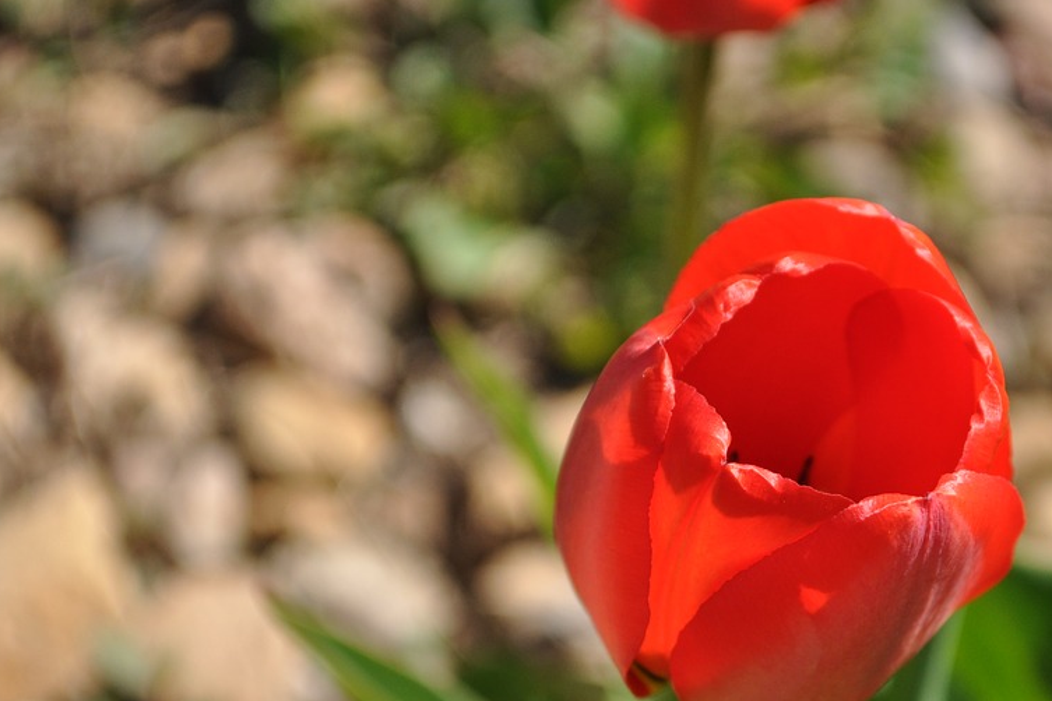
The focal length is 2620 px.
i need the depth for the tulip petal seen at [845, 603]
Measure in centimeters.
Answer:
Close to 28.4 cm.
